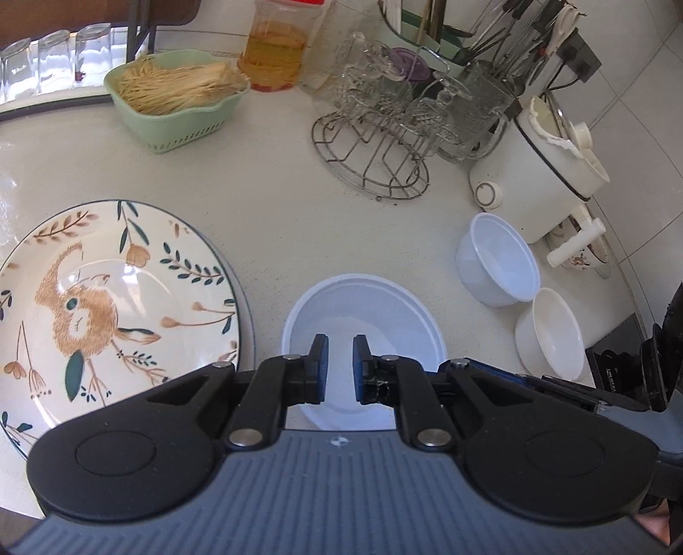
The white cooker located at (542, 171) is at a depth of 34.9 centimetres.
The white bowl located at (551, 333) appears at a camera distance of 35.2 centimetres.
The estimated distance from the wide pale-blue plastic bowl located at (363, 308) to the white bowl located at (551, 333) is 29.2 centimetres.
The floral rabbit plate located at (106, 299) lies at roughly 16.7 centimetres from the camera.
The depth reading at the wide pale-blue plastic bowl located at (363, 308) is 23.9 centimetres.
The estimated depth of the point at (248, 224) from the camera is 27.5 centimetres.
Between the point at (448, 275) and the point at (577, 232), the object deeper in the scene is the point at (577, 232).
